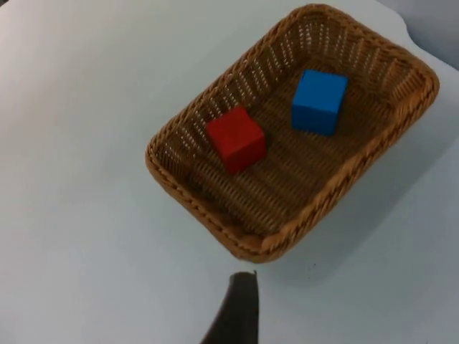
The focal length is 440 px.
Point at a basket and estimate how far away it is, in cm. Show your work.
Location: (260, 209)
Endpoints: (197, 218), (379, 35)
Span in the image = √((379 - 197)² + (218 - 35)²) = 258 px
True span ≈ 29.1 cm
Distance from the camera = focal length × true span / span in the image = 440 × 29.1 / 258 = 49.6 cm
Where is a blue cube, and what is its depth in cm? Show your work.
Location: (319, 94)
Endpoints: (310, 131), (325, 73)
Span in the image = √((325 - 310)² + (131 - 73)²) = 60 px
True span ≈ 6.6 cm
Distance from the camera = focal length × true span / span in the image = 440 × 6.6 / 60 = 48.4 cm
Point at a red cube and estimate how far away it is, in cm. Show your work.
Location: (238, 139)
Endpoints: (224, 114), (251, 163)
Span in the image = √((251 - 224)² + (163 - 114)²) = 56 px
True span ≈ 6.4 cm
Distance from the camera = focal length × true span / span in the image = 440 × 6.4 / 56 = 50.3 cm
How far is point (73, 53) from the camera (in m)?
0.64
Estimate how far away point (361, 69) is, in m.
0.53
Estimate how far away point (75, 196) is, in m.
0.54
